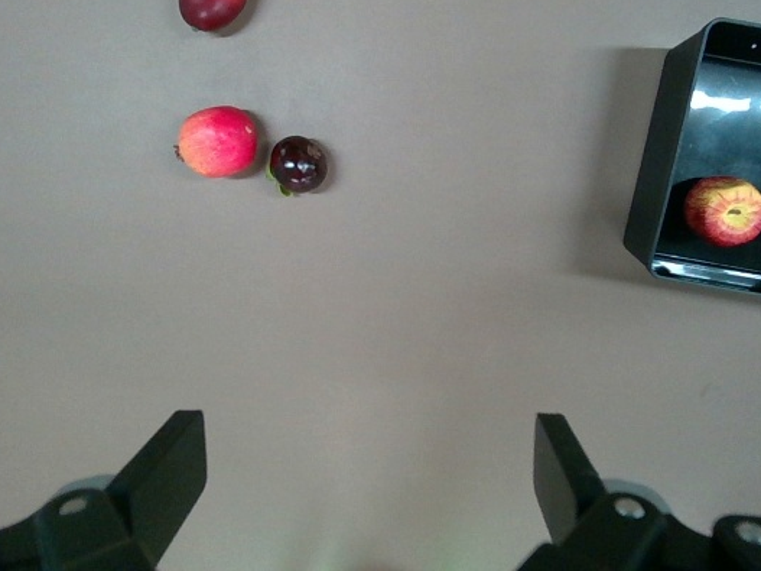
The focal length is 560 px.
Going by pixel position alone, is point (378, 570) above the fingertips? No.
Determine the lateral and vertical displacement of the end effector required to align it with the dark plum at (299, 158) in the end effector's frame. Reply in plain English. You'd move 99 mm left and 100 mm up.
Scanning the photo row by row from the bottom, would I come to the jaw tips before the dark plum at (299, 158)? Yes.
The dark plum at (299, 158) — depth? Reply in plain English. Looks like 577 mm.
